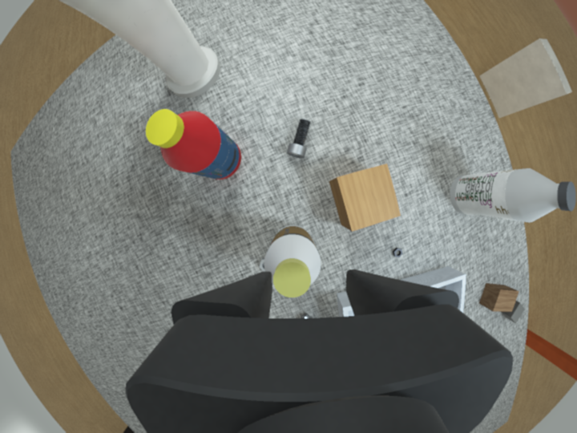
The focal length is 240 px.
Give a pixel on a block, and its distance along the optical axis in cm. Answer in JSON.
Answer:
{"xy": [365, 197], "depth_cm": 26.3}

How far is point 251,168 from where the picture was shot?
32.7 cm

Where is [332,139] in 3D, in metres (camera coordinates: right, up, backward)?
(0.061, 0.109, -0.321)

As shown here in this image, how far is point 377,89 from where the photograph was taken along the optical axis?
313 millimetres

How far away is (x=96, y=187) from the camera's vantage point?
13.19 inches

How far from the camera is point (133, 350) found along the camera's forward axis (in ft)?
1.18

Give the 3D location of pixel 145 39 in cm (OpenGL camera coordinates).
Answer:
(-13.9, 17.1, -15.8)

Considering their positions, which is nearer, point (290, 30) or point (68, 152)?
point (290, 30)

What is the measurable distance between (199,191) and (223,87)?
162 mm

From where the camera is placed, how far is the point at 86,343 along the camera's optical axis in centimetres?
36.4

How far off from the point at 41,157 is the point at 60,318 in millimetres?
394

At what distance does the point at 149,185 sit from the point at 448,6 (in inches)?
75.53

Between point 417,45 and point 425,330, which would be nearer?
point 425,330

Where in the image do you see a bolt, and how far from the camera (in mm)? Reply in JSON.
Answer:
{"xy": [299, 140], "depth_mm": 303}

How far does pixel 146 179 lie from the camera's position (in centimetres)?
33.2

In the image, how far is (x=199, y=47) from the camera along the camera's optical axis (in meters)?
0.25

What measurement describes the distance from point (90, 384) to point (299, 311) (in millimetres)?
2231

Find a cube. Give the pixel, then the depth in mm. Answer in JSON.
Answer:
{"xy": [514, 313], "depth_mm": 299}

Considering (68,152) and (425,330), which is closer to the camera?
(425,330)

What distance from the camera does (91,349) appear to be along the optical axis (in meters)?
0.36

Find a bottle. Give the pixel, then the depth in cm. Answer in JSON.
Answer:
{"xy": [292, 269], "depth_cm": 18.4}

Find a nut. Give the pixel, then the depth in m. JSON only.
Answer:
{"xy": [400, 252], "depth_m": 0.327}
